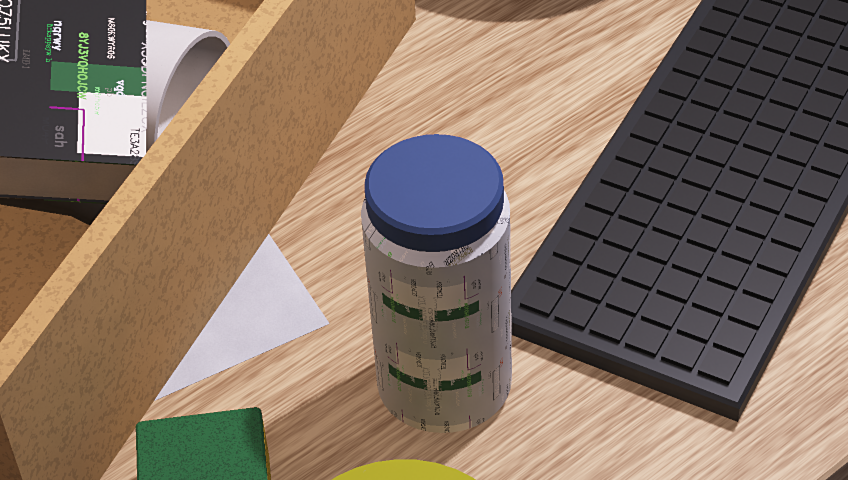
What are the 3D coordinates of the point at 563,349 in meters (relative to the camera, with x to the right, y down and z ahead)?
(0.069, 0.054, 0.941)

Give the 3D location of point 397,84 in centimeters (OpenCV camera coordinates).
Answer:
(-1.5, -8.8, 108.2)

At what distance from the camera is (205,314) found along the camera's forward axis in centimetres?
96.4

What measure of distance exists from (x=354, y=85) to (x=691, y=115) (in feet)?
0.610

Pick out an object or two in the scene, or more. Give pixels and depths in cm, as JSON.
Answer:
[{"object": "jar", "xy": [439, 281], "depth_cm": 82.9}]

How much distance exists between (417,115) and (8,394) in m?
0.341

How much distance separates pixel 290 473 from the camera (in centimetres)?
90.5

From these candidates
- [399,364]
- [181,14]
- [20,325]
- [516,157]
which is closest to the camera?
[20,325]

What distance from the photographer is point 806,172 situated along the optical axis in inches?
39.53

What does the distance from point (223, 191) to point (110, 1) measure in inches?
4.58

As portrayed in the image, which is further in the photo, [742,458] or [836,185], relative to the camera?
[836,185]

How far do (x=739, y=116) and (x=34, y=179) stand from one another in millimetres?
377

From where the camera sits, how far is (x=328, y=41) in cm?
100.7

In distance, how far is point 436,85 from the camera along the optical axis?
1.080 metres

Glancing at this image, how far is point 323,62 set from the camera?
1010mm

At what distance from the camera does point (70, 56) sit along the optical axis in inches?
37.00

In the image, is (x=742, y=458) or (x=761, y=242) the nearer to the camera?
(x=742, y=458)

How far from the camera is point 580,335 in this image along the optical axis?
0.936m
